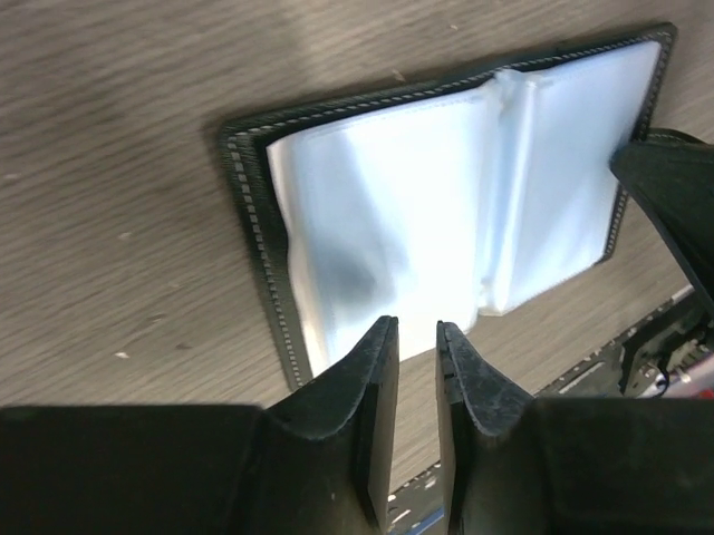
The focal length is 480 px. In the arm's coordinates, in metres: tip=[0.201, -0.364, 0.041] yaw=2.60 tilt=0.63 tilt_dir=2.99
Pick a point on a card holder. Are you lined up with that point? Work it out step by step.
Card holder: pixel (431, 197)
Where the gripper would land, going straight down: (389, 301)
Offset right in the picture ≈ 0.016 m
Offset up in the picture ≈ 0.034 m
Picture right, in the arm's axes = (cos(yaw), sin(yaw)) = (cos(2.60), sin(2.60)) = (-0.857, 0.516)
Picture up, in the arm's axes = (-sin(yaw), cos(yaw)) = (-0.516, -0.857)
Move = offset right × picture right + offset up × picture up = 0.016 × (-0.857, 0.516) + 0.034 × (-0.516, -0.857) = (-0.031, -0.021) m
Goal = tip + move = (0.201, -0.364) + (-0.031, -0.021) = (0.170, -0.385) m
Length of the move = √((-0.031)² + (-0.021)²) = 0.037 m
Lined up (within 0.02 m)? 0.037 ≥ 0.02, so no
